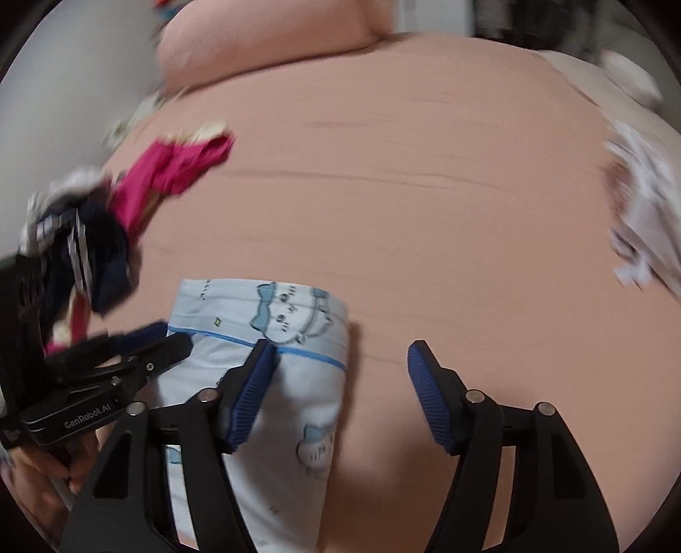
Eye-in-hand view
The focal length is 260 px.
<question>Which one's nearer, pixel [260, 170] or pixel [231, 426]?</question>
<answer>Pixel [231, 426] is closer to the camera.</answer>
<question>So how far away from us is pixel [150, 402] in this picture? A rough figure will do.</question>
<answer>About 12 cm.</answer>
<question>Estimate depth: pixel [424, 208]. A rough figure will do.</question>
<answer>17 cm or so.</answer>
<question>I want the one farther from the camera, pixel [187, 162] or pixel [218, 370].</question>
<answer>I think pixel [187, 162].</answer>
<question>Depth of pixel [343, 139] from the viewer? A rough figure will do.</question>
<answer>24 cm or so.</answer>
